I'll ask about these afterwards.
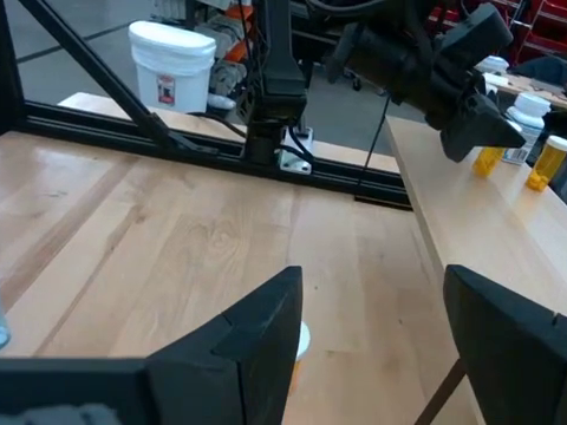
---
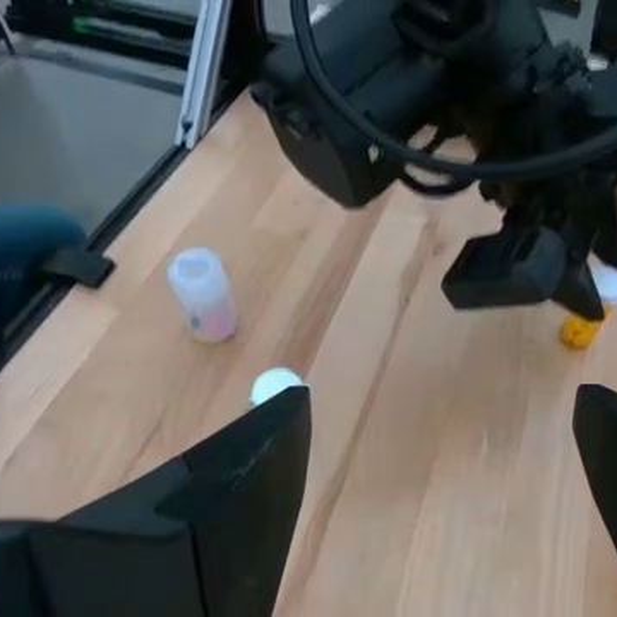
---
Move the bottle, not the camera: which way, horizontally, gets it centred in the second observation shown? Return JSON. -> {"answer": "right"}
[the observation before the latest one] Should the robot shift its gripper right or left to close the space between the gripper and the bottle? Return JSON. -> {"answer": "right"}
